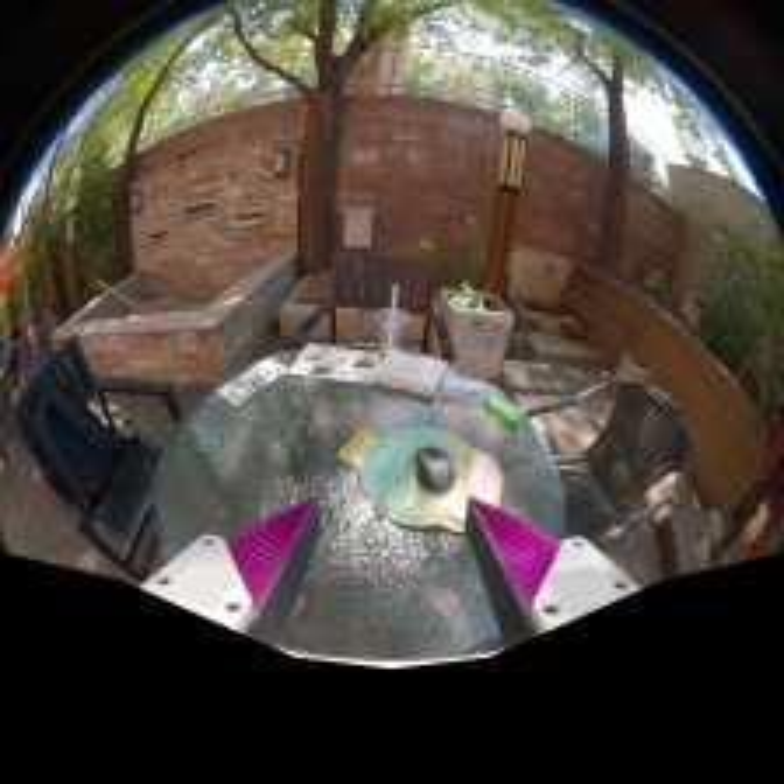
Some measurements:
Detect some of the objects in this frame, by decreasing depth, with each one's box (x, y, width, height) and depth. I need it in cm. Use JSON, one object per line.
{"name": "stone planter", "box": [612, 354, 39, 28], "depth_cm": 199.0}
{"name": "stone planter", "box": [438, 287, 76, 91], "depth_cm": 191.8}
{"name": "lamp post", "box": [480, 112, 52, 186], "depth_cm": 164.2}
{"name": "stone planter", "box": [52, 256, 246, 129], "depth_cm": 163.4}
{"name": "black metal chair", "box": [287, 252, 168, 108], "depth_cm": 137.7}
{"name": "black metal chair", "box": [525, 382, 165, 164], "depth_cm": 76.9}
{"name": "clear plastic cup", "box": [374, 308, 36, 49], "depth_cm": 76.6}
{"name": "white book", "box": [374, 350, 74, 46], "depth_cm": 72.8}
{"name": "green marker", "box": [483, 396, 39, 31], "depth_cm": 64.4}
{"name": "yellow sticky note", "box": [336, 430, 42, 39], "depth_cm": 55.3}
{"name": "green mouse pad", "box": [360, 427, 144, 105], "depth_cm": 51.6}
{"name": "black computer mouse", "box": [416, 448, 39, 42], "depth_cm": 48.7}

